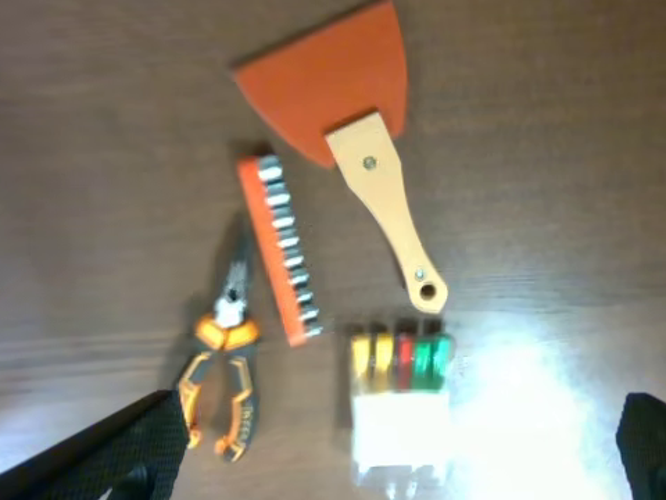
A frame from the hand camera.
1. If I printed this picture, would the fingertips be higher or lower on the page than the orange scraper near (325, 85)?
In the picture, the fingertips appear lower than the orange scraper near (325, 85).
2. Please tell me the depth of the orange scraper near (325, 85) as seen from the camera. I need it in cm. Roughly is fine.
The orange scraper sits about 26 centimetres away.
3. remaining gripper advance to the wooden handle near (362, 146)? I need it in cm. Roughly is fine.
About 19 centimetres.
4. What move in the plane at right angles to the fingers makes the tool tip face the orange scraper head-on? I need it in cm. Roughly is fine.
About 4 centimetres left and 5 centimetres up.
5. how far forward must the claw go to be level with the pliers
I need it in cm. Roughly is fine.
Close to 16 centimetres.
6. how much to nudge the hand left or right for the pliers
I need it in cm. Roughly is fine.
Close to 11 centimetres left.
